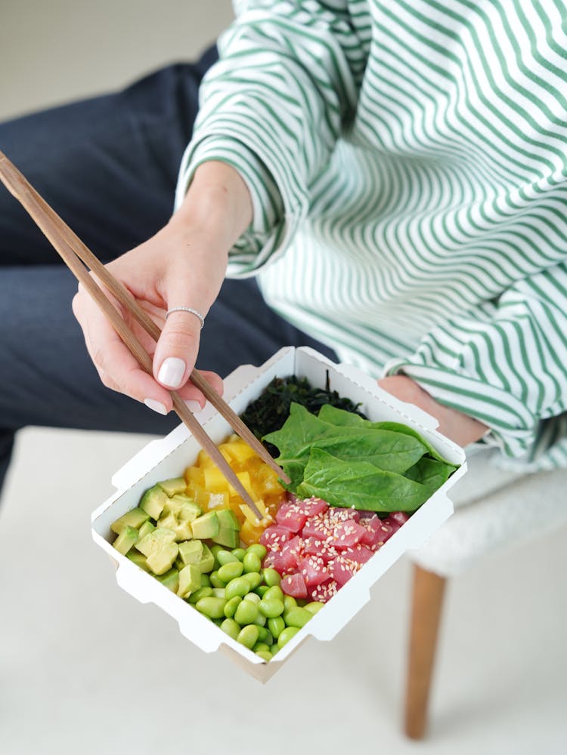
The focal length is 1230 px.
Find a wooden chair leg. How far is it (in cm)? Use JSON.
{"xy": [422, 647], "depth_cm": 99.6}
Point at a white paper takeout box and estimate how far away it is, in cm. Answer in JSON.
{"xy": [216, 428], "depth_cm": 68.2}
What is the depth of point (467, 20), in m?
0.747
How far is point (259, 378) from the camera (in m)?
0.701
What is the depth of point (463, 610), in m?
1.192
